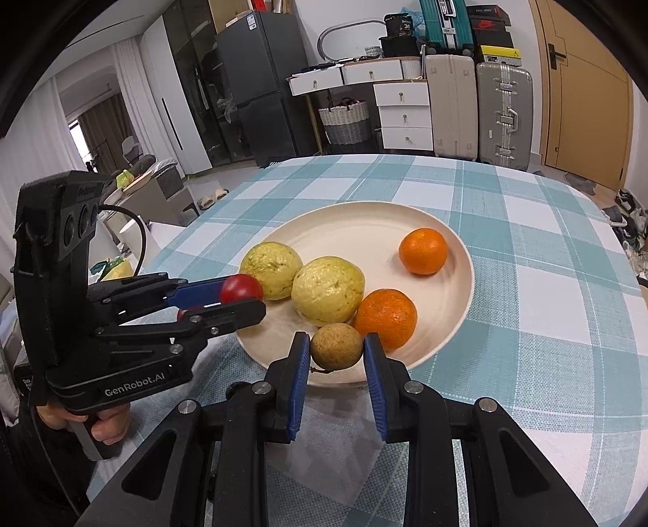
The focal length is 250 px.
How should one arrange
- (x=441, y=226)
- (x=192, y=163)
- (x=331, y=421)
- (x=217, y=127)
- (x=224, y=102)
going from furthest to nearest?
(x=192, y=163)
(x=217, y=127)
(x=224, y=102)
(x=441, y=226)
(x=331, y=421)

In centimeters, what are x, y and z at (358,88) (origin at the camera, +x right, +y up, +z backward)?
(18.2, 151.0, -152.0)

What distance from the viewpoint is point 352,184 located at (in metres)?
0.402

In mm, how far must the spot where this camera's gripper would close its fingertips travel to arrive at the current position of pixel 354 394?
57

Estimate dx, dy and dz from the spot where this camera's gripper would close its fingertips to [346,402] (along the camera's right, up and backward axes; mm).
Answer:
(7, -49, -30)

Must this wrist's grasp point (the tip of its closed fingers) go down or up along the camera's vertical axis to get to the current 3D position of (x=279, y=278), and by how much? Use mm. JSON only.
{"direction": "up", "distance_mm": 38}

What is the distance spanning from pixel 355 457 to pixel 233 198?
20.59 inches

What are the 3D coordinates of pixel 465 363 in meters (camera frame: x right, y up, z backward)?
(0.096, -0.061, -0.158)

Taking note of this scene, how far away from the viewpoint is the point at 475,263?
22.1cm

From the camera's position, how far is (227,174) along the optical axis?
251.1 centimetres

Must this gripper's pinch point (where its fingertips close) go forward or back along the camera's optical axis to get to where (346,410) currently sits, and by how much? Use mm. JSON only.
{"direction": "forward", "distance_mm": 26}

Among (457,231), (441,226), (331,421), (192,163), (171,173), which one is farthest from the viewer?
(192,163)

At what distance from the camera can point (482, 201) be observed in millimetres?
295

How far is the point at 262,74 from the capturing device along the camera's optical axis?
1.481m

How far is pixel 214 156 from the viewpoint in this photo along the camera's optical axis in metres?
2.627

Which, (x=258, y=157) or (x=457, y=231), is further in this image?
(x=258, y=157)

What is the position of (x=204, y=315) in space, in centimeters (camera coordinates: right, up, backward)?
(-6.8, -1.8, -11.7)

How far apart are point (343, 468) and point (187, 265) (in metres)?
0.341

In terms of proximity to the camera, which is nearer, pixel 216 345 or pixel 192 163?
pixel 216 345

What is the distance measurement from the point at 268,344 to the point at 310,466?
0.325ft

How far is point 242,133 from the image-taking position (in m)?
2.211

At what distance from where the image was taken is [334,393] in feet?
0.545

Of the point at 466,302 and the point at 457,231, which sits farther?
the point at 457,231

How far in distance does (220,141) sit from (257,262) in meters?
3.050

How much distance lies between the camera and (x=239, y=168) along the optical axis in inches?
100.54

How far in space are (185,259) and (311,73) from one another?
6.176 feet

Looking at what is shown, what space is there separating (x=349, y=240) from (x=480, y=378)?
0.638ft
